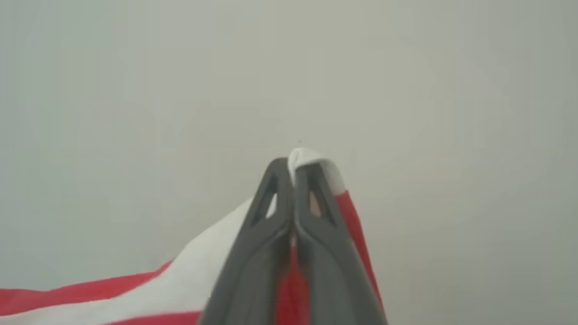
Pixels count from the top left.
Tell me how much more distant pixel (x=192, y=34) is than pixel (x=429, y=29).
15.7 centimetres
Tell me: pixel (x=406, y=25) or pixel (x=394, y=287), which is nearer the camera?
Pixel (x=406, y=25)
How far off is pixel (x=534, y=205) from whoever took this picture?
31.6 centimetres
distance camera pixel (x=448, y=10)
30.1 centimetres
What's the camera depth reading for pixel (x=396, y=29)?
32.2 centimetres
